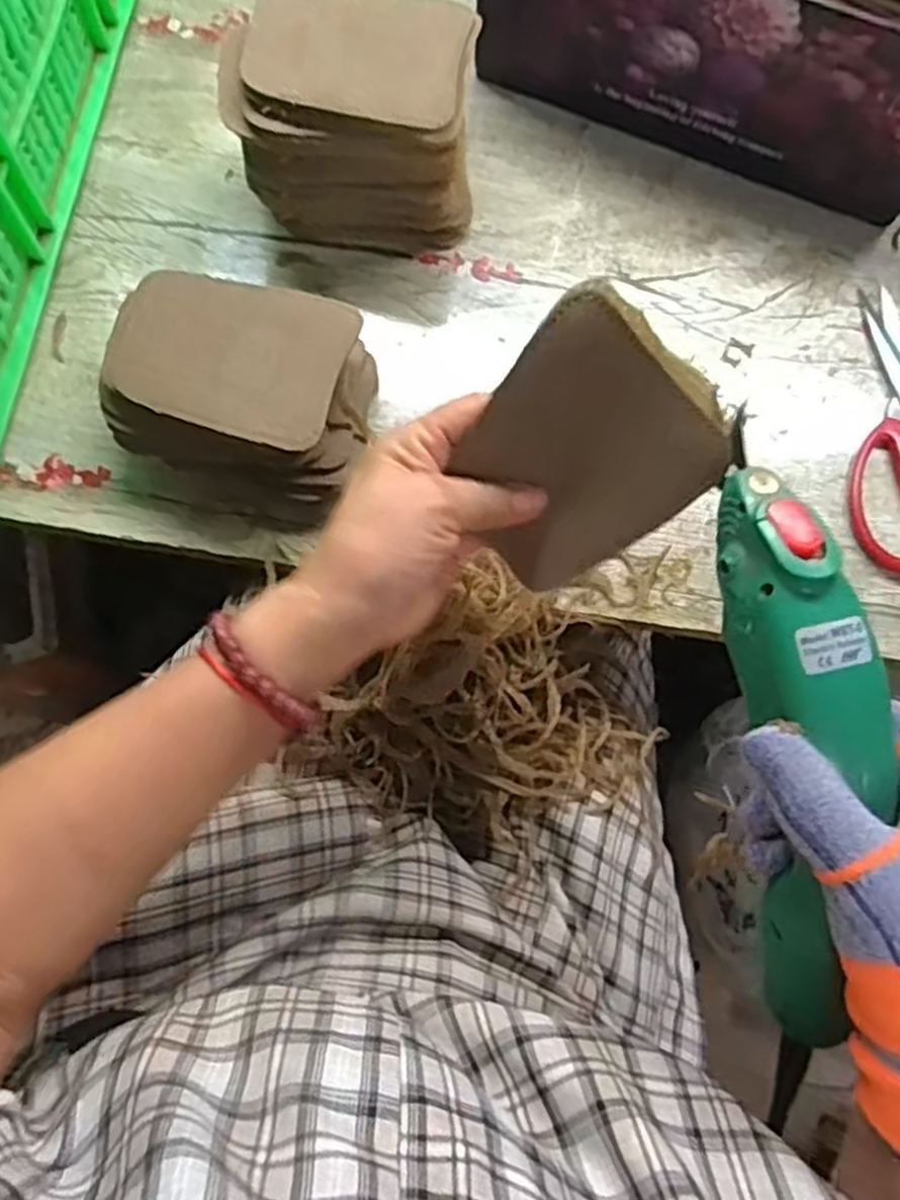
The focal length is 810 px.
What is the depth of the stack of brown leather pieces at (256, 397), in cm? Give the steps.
Edge pixels: (101, 362), (369, 424)
True span: about 15.2 cm
Span in the image = sqrt((369 - 101)^2 + (424 - 362)^2) = 275 px
Distance = focal length * true span / span in the image = 810 * 15.2 / 275 = 44.8 cm
